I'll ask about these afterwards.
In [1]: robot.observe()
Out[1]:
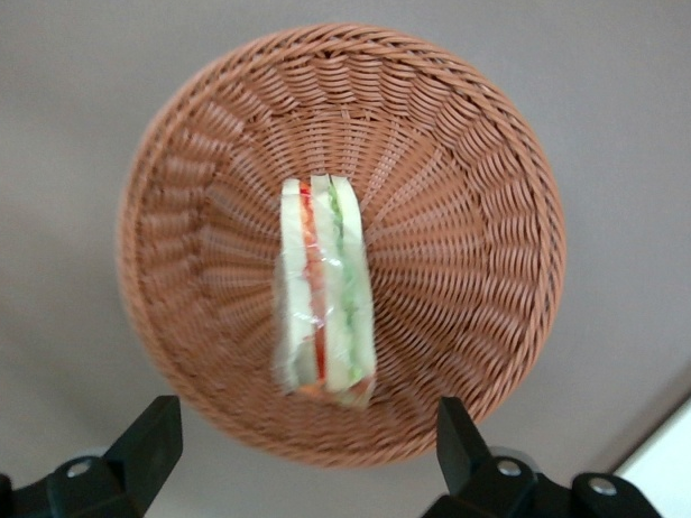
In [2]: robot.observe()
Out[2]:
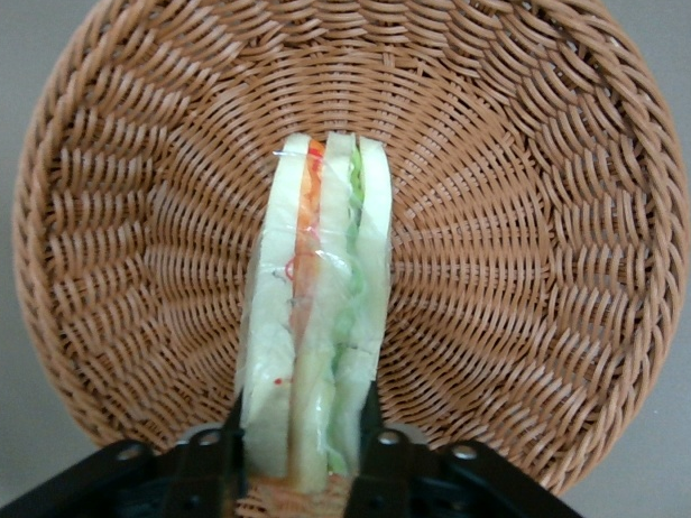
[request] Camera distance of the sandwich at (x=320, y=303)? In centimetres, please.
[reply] Somewhere near 14.3 centimeters.
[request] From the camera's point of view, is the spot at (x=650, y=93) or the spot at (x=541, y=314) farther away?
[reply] The spot at (x=541, y=314).
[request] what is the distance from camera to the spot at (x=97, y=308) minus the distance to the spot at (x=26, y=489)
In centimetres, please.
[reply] -6.7 centimeters, approximately.
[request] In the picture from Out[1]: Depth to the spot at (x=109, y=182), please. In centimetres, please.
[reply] The depth is 34.6 centimeters.
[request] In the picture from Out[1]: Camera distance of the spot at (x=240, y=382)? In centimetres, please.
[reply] 33.1 centimeters from the camera.
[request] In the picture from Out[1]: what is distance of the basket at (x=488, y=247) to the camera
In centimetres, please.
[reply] That's 31.3 centimeters.
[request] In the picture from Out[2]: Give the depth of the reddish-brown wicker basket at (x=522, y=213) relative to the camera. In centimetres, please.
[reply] It's roughly 22.1 centimeters from the lens.
